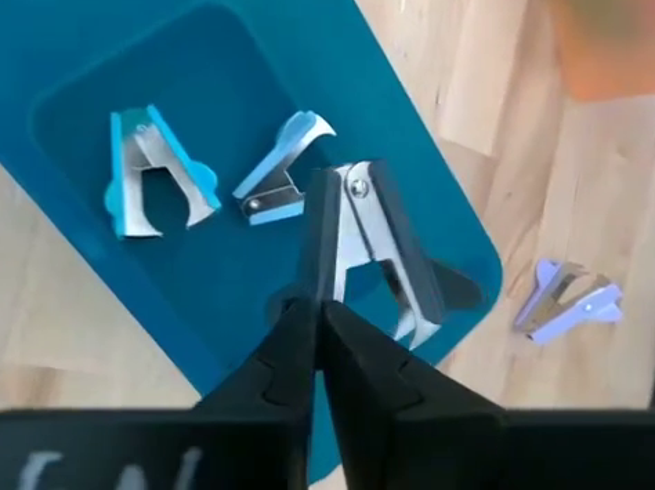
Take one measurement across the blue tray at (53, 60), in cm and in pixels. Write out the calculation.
Actual size ~ 13.5 cm
Opposite edges: (99, 275), (372, 37)
Apparent size = sqrt((372 - 99)**2 + (275 - 37)**2) = 362 px
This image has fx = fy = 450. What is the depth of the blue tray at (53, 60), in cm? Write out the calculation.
Distance = focal length * actual size / apparent size = 450 * 13.5 / 362 = 16.8 cm
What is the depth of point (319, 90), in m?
0.198
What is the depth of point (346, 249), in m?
0.116
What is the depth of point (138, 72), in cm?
19.2
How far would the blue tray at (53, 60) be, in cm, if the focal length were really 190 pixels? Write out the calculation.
Distance = focal length * actual size / apparent size = 190 * 13.5 / 362 = 7.1 cm
